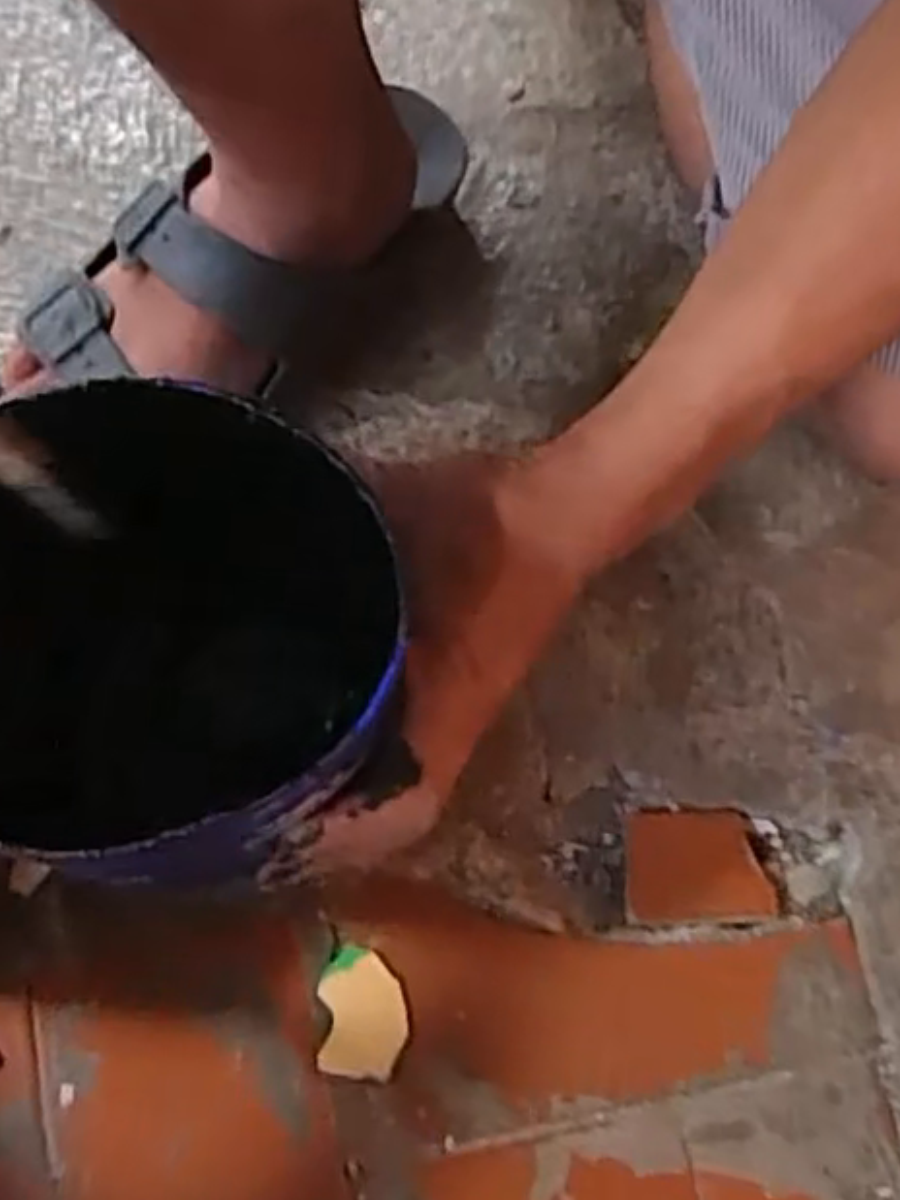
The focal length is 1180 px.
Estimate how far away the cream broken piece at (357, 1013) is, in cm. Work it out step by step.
Endpoints: (356, 943), (358, 1084)
Physical size ≈ 5.4 cm
Size in pixels = √((358 − 356)² + (1084 − 943)²) = 141 px
Depth = focal length × physical size ÷ size in pixels = 1180 × 5.4 ÷ 141 = 45.2 cm
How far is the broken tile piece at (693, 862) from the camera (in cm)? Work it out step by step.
Endpoints: (624, 886), (778, 886)
Physical size ≈ 6.3 cm
Size in pixels = 778 − 624 = 154 px
Depth = focal length × physical size ÷ size in pixels = 1180 × 6.3 ÷ 154 = 48.3 cm
